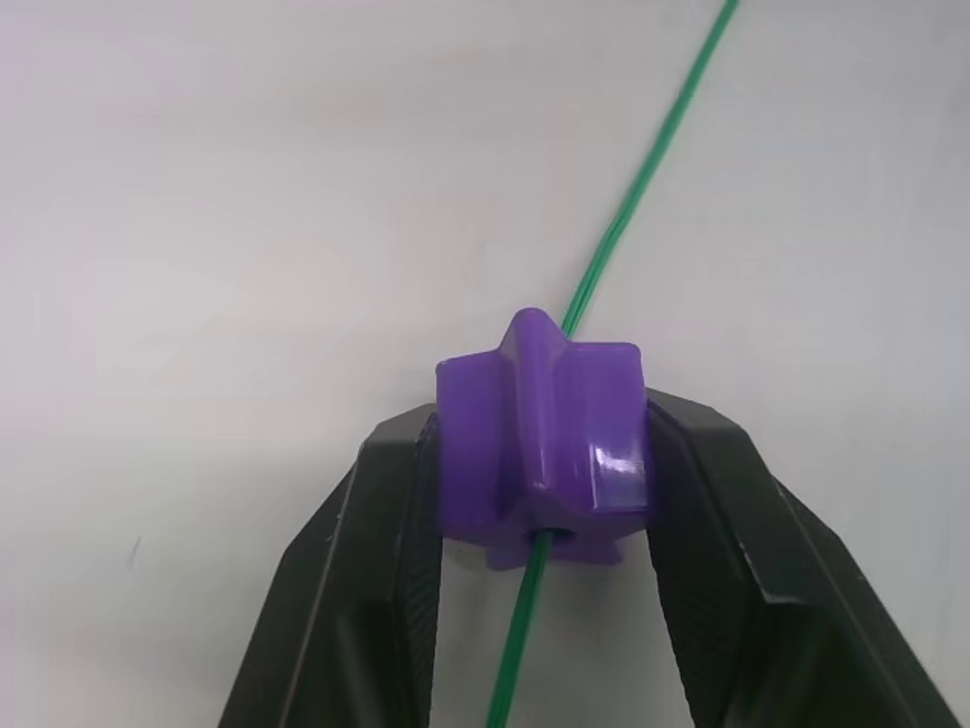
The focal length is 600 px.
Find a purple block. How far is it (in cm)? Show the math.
Location: (540, 413)
Opposite edges: (537, 309), (547, 529)
Apparent span = √((547 − 537)² + (529 − 309)²) = 220 px
Real span ≈ 3.1 cm
Distance from the camera = focal length × real span / apparent span = 600 × 3.1 / 220 = 8.5 cm
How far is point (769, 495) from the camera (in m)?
0.07
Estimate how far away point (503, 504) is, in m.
0.08
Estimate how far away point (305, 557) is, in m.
0.06
